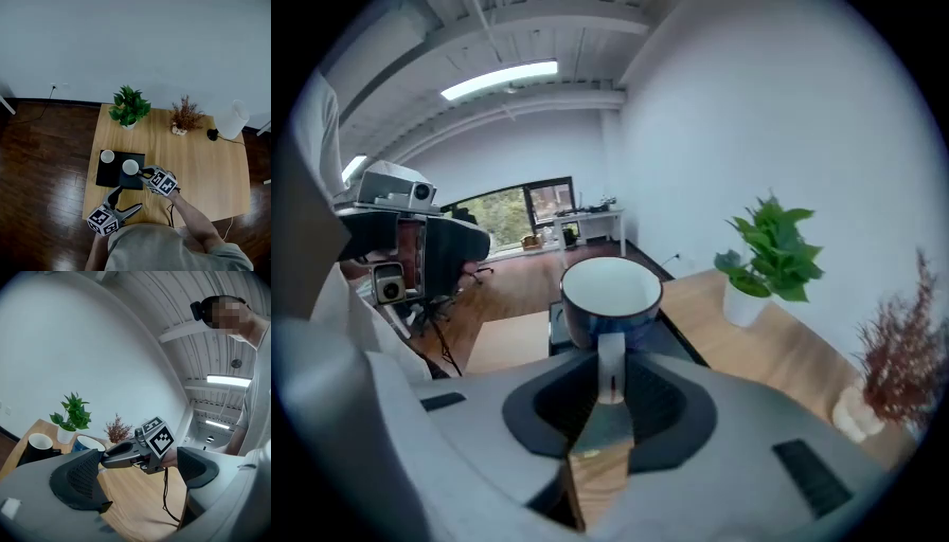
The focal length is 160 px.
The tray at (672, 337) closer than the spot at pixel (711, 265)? yep
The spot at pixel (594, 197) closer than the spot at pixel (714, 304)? nope
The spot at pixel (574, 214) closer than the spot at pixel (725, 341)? nope
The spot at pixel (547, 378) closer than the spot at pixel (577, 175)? yep
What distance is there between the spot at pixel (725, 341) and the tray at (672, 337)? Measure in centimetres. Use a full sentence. A string stretched from the spot at pixel (725, 341) to the tray at (672, 337) would measure 14.8 centimetres.
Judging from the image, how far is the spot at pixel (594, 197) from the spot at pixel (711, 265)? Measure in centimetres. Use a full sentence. The spot at pixel (711, 265) lies at a distance from the spot at pixel (594, 197) of about 256.4 centimetres.
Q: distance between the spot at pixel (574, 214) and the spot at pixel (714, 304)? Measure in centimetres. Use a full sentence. distance from the spot at pixel (574, 214) to the spot at pixel (714, 304) is roughly 209.4 centimetres
